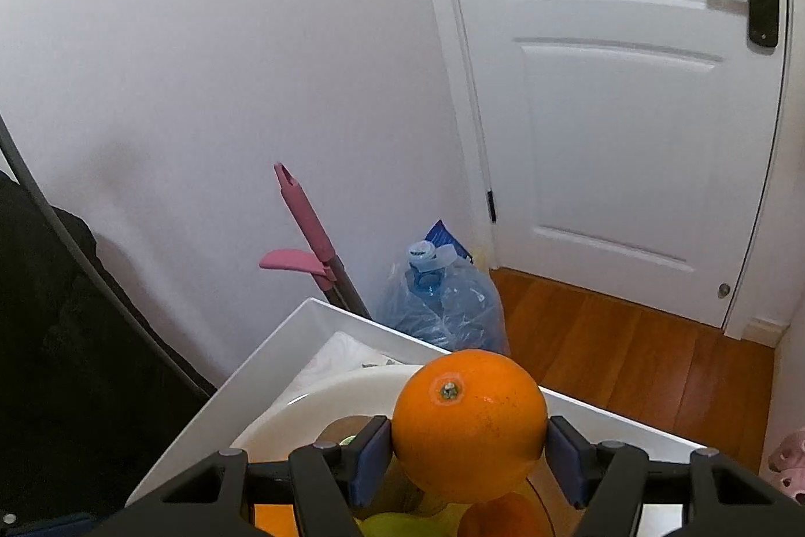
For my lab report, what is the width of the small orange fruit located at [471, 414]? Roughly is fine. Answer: Somewhere near 5 cm.
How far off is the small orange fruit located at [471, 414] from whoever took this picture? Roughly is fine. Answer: Around 12 cm.
